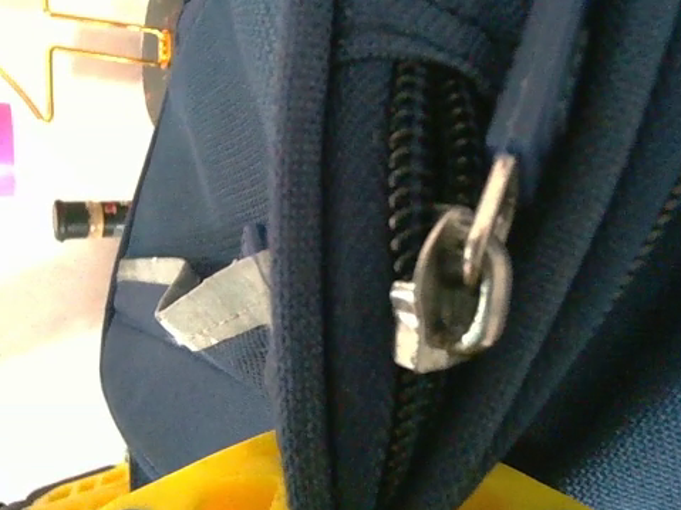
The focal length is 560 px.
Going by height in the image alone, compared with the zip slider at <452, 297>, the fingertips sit lower.
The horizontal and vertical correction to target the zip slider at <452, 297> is 0.010 m right and 0.043 m up.
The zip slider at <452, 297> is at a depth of 0.056 m.
